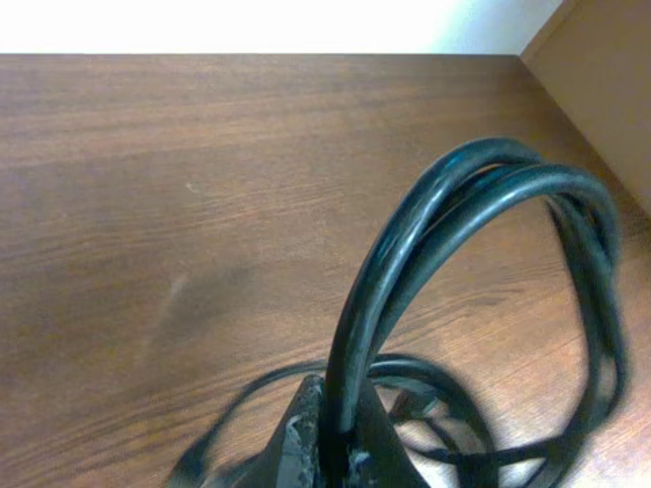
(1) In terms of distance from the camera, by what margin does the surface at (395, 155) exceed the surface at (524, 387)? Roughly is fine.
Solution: 12 cm, approximately.
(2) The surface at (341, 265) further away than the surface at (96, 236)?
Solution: yes
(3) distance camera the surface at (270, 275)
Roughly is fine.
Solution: 42 cm, roughly.
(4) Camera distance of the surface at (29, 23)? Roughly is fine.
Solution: Somewhere near 44 cm.
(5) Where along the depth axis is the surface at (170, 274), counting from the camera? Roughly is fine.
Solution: The depth is 39 cm.
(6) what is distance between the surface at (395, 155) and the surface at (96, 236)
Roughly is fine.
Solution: About 36 cm apart.
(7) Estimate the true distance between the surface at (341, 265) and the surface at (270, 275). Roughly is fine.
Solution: Around 8 cm, point to point.
